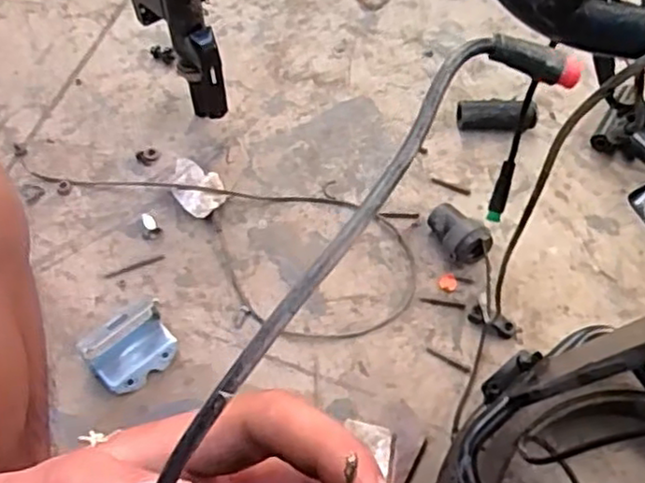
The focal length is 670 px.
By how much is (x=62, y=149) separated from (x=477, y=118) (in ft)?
1.670

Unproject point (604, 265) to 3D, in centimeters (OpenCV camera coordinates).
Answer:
(32.2, 2.8, 77.2)

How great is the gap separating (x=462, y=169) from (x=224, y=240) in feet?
0.994

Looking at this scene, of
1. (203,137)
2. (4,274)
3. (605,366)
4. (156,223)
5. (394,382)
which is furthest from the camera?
(203,137)

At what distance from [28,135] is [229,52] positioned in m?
0.278

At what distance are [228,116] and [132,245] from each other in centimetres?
21.6

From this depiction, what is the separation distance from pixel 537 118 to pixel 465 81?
110mm

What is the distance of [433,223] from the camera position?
2.485 feet

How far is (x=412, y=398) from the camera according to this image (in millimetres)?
675

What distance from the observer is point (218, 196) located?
770mm

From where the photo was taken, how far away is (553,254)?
773 mm

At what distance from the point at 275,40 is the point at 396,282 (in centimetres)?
40.4

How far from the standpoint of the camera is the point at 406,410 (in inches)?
25.55

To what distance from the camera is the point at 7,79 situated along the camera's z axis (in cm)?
84.6

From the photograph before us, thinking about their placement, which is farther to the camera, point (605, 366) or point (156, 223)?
point (156, 223)

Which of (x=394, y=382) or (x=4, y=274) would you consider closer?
(x=4, y=274)

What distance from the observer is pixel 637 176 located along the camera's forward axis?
33.32 inches

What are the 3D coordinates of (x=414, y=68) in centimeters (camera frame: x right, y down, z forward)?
(12.4, -23.2, 90.5)

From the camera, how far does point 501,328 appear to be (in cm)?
71.1

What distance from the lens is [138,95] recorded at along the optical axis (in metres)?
0.850

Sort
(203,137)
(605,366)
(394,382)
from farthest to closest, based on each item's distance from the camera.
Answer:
(203,137) → (394,382) → (605,366)

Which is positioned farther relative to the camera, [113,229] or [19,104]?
[19,104]

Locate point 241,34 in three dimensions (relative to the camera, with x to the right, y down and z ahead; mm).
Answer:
(-111, -285, 926)
